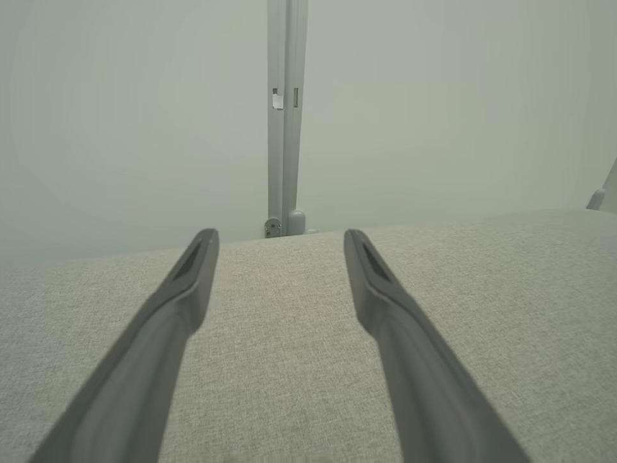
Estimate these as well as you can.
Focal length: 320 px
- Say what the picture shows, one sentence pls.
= A gripper's two grey fingers are open over a bare, fabric-like surface, with pale panels and a metal upright behind.
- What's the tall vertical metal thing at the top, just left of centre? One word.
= Post
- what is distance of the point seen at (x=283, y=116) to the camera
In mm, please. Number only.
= 593
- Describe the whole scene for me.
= Two grey gripper fingers reach in from the bottom of the frame over a flat, beige-grey surface with a fine woven look. Behind it are plain pale greenish panels, with a grey metal upright between them. Nothing is held between the fingers.
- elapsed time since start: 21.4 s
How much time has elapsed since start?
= 21.4 s have elapsed since start.
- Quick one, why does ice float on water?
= Ice is less dense than liquid water, so it floats.
